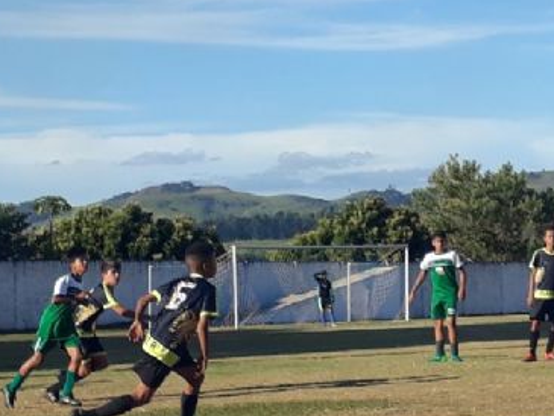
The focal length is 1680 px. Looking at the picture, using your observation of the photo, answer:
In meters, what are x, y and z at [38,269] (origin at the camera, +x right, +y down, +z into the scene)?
(-7.76, 2.01, 55.01)

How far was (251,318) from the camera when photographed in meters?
56.6

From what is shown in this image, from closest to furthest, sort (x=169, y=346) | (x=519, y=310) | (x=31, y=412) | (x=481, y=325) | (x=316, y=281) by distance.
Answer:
(x=169, y=346) < (x=31, y=412) < (x=481, y=325) < (x=316, y=281) < (x=519, y=310)

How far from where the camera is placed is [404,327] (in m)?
48.9

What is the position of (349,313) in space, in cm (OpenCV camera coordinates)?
(255, 369, 5850)

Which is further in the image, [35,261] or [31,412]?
[35,261]

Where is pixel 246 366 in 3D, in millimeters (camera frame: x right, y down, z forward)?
(-503, 2634, 27854)

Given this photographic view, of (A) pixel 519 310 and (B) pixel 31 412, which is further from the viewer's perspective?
(A) pixel 519 310

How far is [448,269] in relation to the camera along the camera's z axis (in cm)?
2637

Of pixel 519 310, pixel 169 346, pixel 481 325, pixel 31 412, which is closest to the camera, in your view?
pixel 169 346

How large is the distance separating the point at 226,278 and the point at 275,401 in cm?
3704

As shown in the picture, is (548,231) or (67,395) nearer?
(67,395)

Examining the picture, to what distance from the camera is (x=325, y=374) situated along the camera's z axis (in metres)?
24.6

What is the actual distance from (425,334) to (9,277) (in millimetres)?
18271

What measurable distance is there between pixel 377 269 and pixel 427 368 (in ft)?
118

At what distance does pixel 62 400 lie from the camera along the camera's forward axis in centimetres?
1984

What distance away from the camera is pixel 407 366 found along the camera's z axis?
84.5 feet

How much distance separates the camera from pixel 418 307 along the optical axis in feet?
206

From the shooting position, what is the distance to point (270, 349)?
34.8 m

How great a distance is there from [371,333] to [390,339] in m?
5.18

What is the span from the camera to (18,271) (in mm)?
54601

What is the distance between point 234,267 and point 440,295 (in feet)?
96.2

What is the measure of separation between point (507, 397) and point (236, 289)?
35.9 meters
